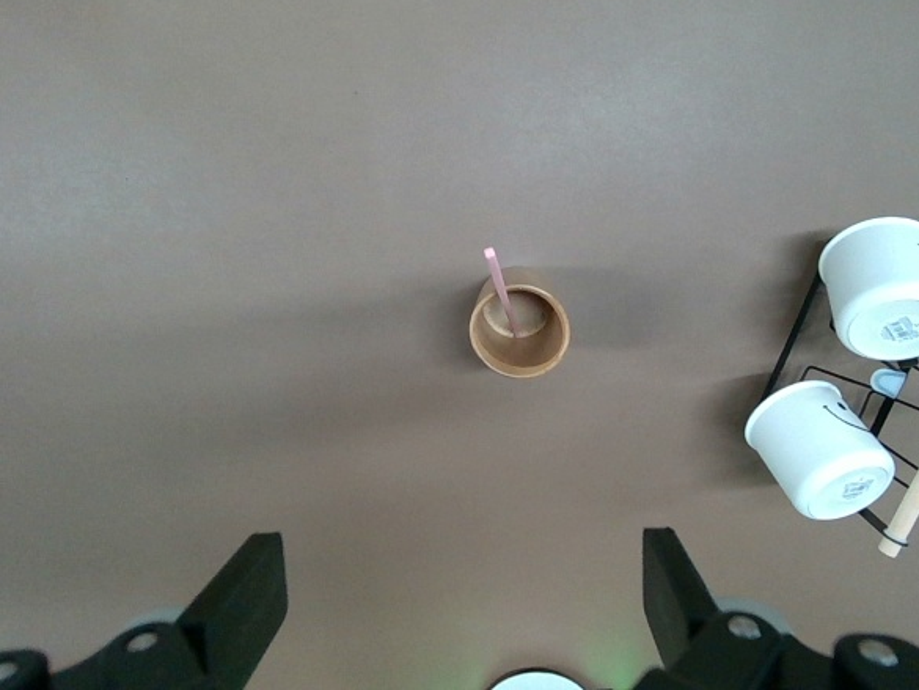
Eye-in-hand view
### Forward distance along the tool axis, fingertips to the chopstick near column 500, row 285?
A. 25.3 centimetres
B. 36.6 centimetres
B

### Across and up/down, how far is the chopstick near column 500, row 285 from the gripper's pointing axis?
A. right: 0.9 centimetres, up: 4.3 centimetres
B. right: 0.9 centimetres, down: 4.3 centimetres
A

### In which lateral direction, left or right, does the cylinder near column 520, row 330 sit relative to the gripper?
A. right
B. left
A

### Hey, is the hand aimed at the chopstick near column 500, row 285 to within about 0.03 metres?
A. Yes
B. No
B

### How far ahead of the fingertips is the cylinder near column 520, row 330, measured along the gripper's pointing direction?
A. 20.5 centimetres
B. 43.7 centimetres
B

